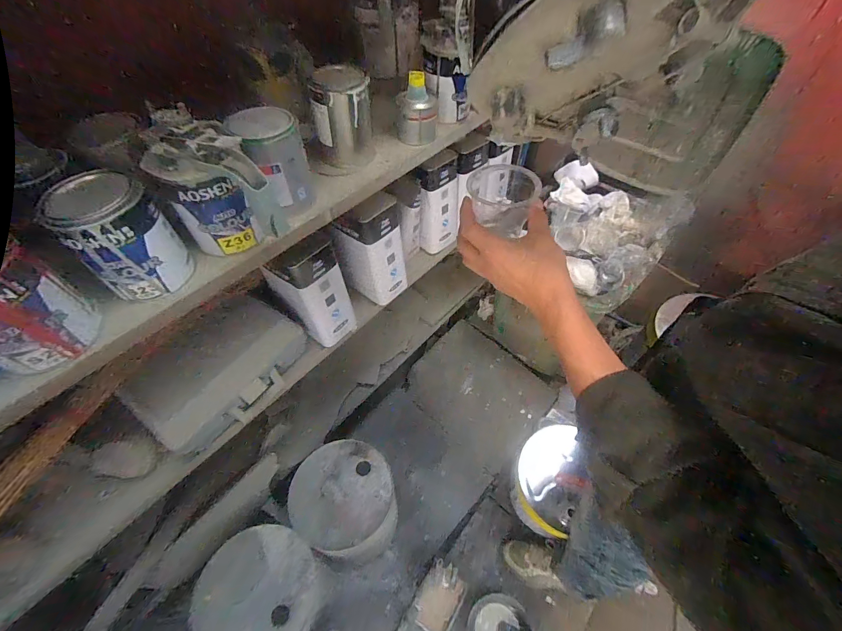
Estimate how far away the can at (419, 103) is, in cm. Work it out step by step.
Edge pixels: (416, 70), (416, 146)
True size ≈ 15.0 cm
Apparent size = 146 - 70 = 76 px
Focal length ≈ 360 px
Distance = focal length * true size / apparent size = 360 * 15.0 / 76 = 71.1 cm
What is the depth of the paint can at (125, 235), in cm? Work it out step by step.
Edge pixels: (64, 179), (180, 289)
True size ≈ 20.7 cm
Apparent size = sqrt((180 - 64)^2 + (289 - 179)^2) = 160 px
Distance = focal length * true size / apparent size = 360 * 20.7 / 160 = 46.6 cm
